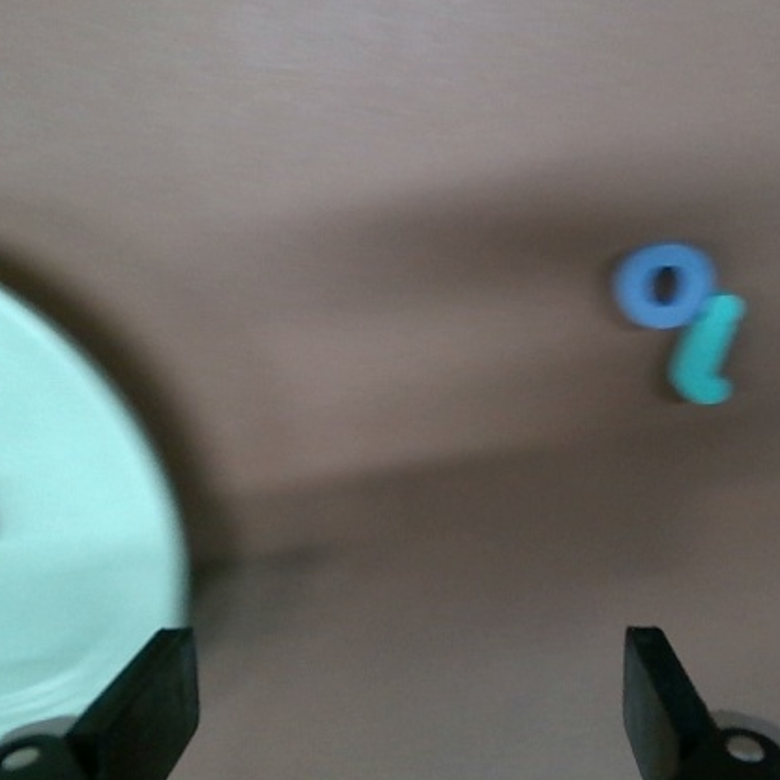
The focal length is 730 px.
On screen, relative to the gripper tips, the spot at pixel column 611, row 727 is lower.
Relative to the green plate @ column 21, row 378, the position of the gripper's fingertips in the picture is lower.
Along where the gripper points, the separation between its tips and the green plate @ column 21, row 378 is 5.1 cm.
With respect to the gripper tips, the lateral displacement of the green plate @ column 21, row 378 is 11.8 cm to the left.
